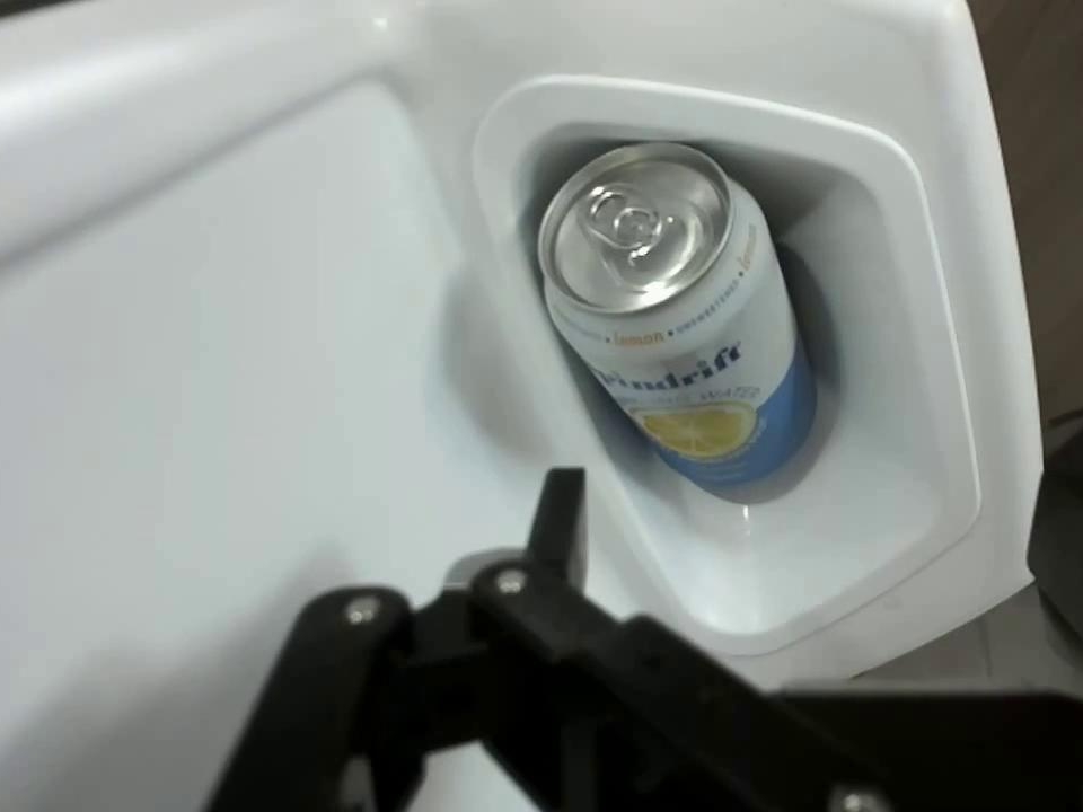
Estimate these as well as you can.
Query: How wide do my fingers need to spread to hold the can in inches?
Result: 2.6 in.
